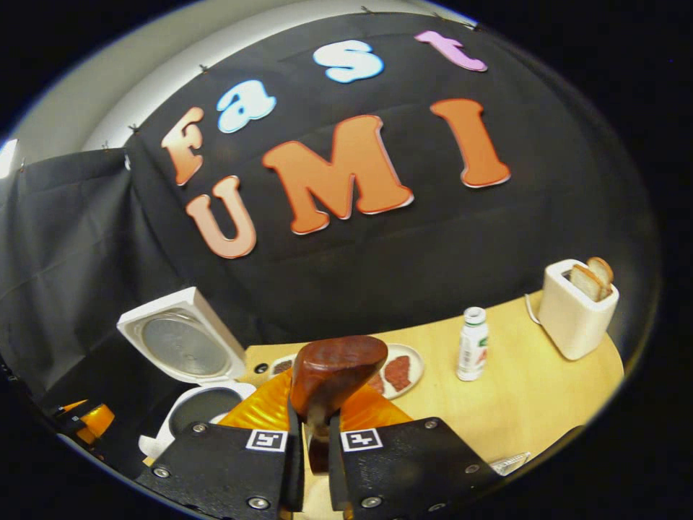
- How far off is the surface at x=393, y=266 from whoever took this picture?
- Depth: 688 mm.
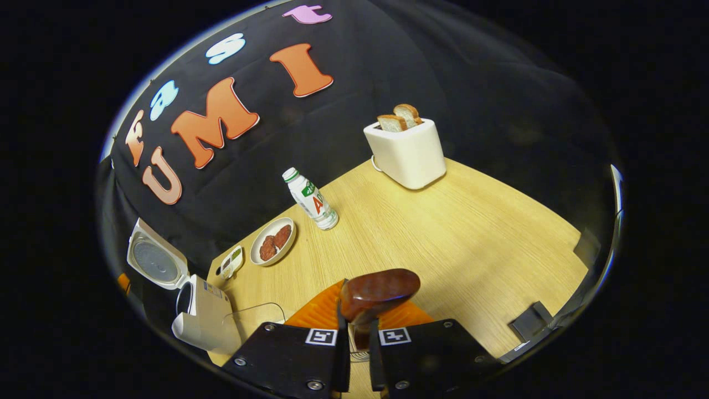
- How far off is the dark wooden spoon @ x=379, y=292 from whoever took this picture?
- Depth: 72 mm.
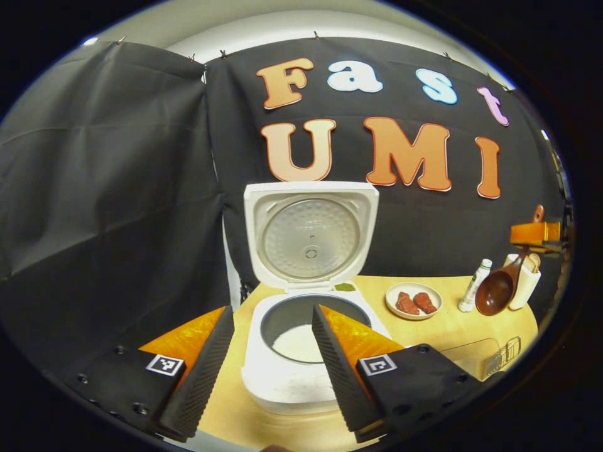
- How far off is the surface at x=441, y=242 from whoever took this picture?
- Depth: 705 mm.
